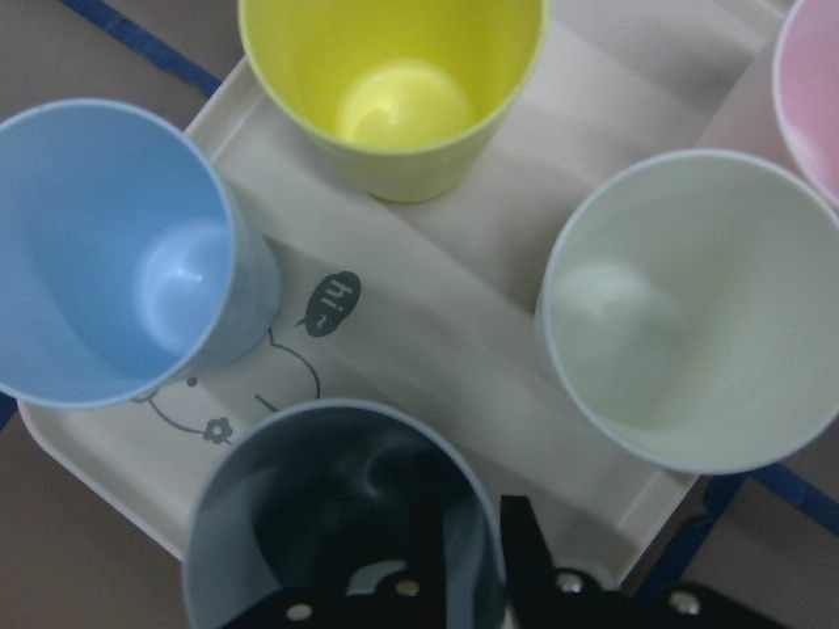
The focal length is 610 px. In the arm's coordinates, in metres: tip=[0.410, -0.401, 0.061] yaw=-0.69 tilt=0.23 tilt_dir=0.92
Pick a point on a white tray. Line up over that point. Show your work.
White tray: at (633, 75)
Spot straight below the gripper: (470, 534)
Error right in the picture ≈ 0.069 m
Error up in the picture ≈ 0.154 m
Picture right, in the arm's axes = (cos(yaw), sin(yaw)) = (cos(-0.69), sin(-0.69)) = (0.771, -0.637)
Picture up, in the arm's axes = (-sin(yaw), cos(yaw)) = (0.637, 0.771)
Move = error right × picture right + error up × picture up = 0.069 × (0.771, -0.637) + 0.154 × (0.637, 0.771) = (0.151, 0.075) m
Goal = tip + move = (0.410, -0.401) + (0.151, 0.075) = (0.561, -0.326) m
Length of the move = √(0.151² + 0.075²) = 0.169 m
Lined up to begin with (within 0.02 m)? 0.169 ≥ 0.02, so no
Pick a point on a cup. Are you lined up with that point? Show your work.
Cup: at (400, 88)
Spot straight below the gripper: (470, 534)
Error right in the picture ≈ -0.019 m
Error up in the picture ≈ 0.149 m
Picture right, in the arm's axes = (cos(yaw), sin(yaw)) = (cos(-0.69), sin(-0.69)) = (0.771, -0.637)
Picture up, in the arm's axes = (-sin(yaw), cos(yaw)) = (0.637, 0.771)
Move = error right × picture right + error up × picture up = -0.019 × (0.771, -0.637) + 0.149 × (0.637, 0.771) = (0.080, 0.127) m
Goal = tip + move = (0.410, -0.401) + (0.080, 0.127) = (0.490, -0.274) m
Length of the move = √(0.080² + 0.127²) = 0.150 m
Lined up (within 0.02 m)? 0.150 ≥ 0.02, so no
